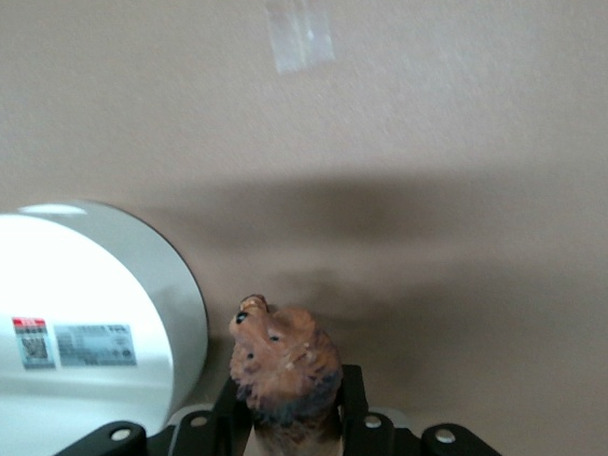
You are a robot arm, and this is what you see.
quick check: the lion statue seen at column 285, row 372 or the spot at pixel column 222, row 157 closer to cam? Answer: the lion statue seen at column 285, row 372
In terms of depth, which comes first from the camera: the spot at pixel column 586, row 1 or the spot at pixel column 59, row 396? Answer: the spot at pixel column 586, row 1
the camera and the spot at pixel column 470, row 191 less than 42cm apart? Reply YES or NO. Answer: YES
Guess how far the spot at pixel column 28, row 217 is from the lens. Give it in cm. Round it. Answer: around 16cm
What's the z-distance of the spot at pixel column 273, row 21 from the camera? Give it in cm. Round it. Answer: around 17cm
